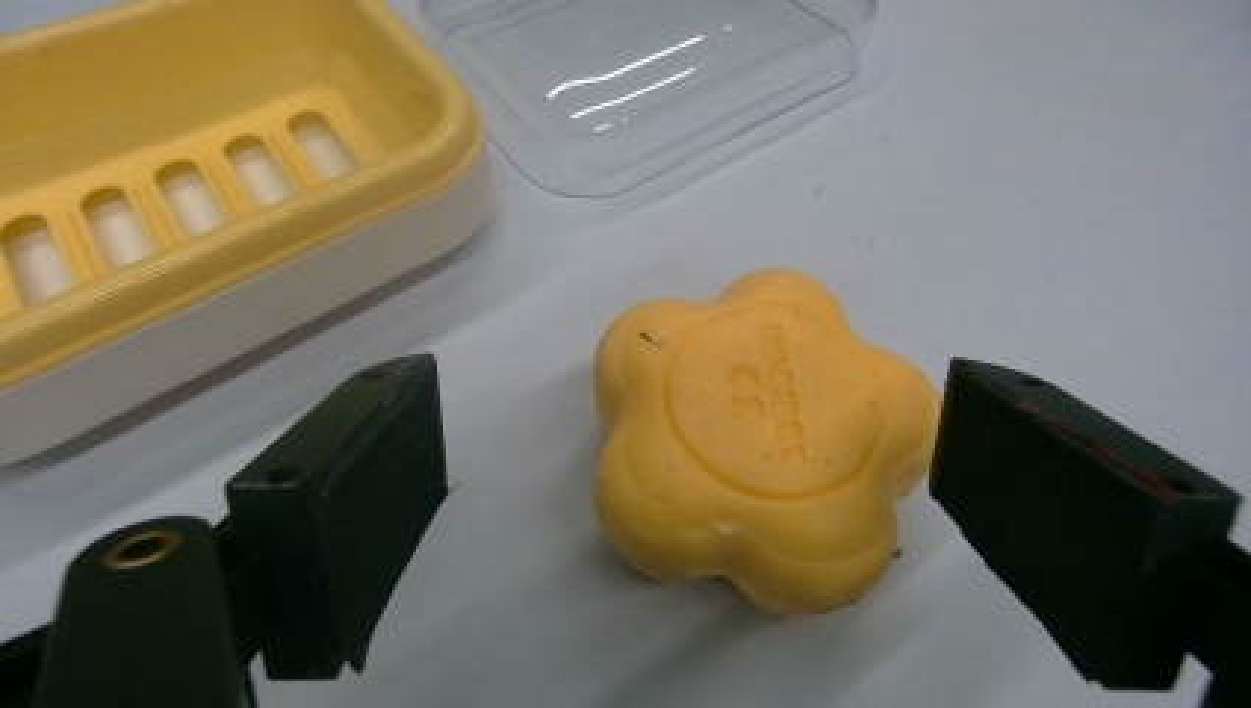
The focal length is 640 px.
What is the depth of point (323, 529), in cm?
6.2
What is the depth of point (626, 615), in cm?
12.2
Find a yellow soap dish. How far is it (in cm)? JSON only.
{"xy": [246, 169], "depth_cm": 17.1}
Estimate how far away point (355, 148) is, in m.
0.172
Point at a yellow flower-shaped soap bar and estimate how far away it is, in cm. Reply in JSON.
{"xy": [771, 420], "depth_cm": 10.6}
